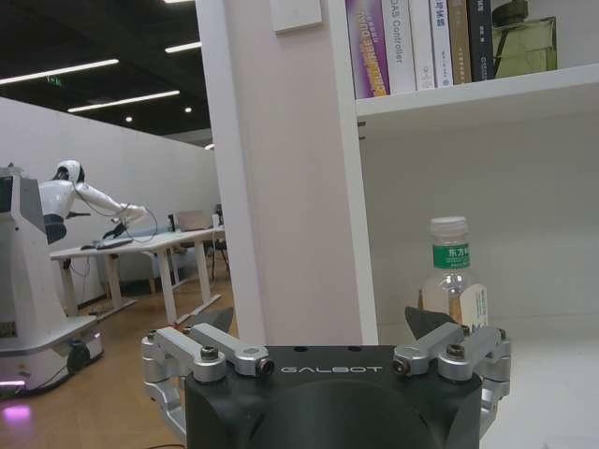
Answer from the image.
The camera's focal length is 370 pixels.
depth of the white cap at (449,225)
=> 0.4 m.
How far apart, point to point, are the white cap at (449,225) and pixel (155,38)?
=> 6.6 m.
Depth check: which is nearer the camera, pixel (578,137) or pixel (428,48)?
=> Pixel (428,48).
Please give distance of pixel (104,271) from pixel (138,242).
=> 1.5 m.
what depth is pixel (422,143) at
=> 0.6 m.
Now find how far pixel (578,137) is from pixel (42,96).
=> 7.8 m.
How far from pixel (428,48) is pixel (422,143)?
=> 0.2 m.
